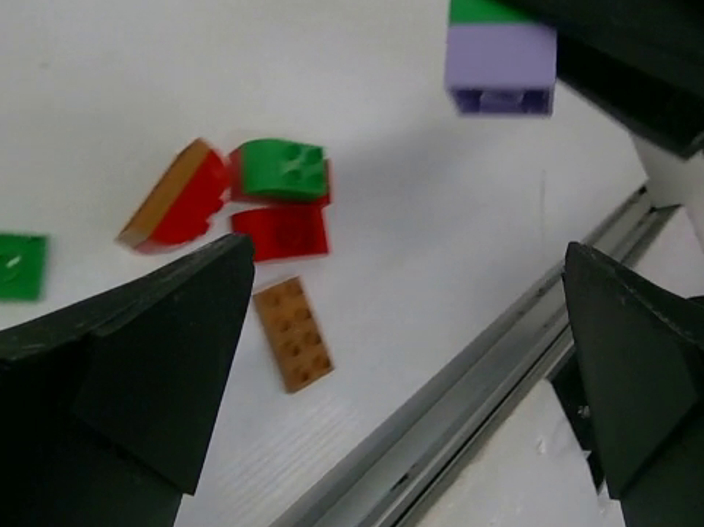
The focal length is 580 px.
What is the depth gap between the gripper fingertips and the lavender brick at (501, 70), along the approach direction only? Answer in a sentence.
The gripper's remaining advance to be level with the lavender brick at (501, 70) is 4.4 cm.
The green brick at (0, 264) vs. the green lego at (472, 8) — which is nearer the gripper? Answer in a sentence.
Of the two candidates, the green brick at (0, 264) and the green lego at (472, 8), the one nearest the TCP is the green lego.
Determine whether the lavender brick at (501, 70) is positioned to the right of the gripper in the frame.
yep
